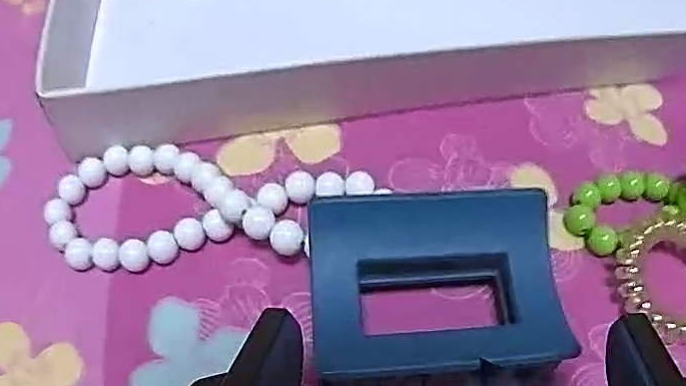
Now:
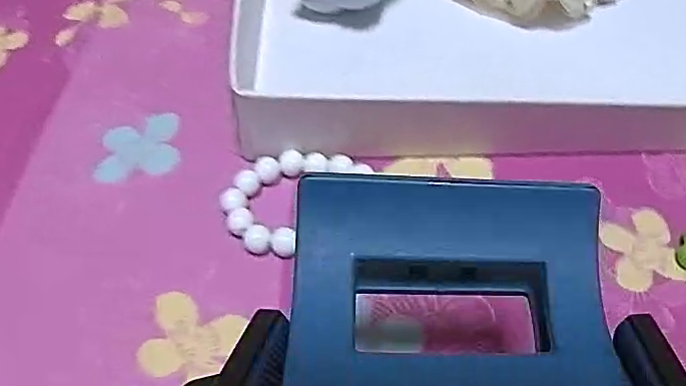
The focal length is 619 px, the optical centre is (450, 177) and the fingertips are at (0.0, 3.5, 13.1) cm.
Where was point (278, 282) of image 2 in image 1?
[106, 297]
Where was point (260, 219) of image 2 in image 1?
[83, 231]
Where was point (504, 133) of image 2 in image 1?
[355, 95]
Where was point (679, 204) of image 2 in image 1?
[570, 154]
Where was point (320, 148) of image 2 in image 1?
[145, 140]
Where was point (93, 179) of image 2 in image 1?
out of view
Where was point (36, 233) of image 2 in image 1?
out of view
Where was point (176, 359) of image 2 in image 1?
out of view
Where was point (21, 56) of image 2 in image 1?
out of view
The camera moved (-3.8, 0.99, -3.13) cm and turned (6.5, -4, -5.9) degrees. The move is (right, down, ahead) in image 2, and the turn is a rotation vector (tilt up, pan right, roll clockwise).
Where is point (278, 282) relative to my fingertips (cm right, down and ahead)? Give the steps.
Match in image 1: (106, 297)
Lens distortion: too large to triangulate
Estimated depth ~ 19.0 cm
Right of the camera ~ -5.5 cm
Down from the camera ~ 3.3 cm
Offset = (right, down, depth) - fingertips = (-5.5, 3.3, 19.0) - (0.0, 3.5, 13.1) = (-5.5, -0.2, 5.9) cm
Between the fingers? no
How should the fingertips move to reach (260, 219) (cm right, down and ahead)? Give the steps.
Match in image 1: (83, 231)
Lens distortion: too large to triangulate
Estimated depth ~ 20.6 cm
Right of the camera ~ -6.6 cm
Down from the camera ~ 1.4 cm
Offset = (right, down, depth) - fingertips = (-6.6, 1.4, 20.6) - (0.0, 3.5, 13.1) = (-6.6, -2.1, 7.5) cm
Between the fingers? no
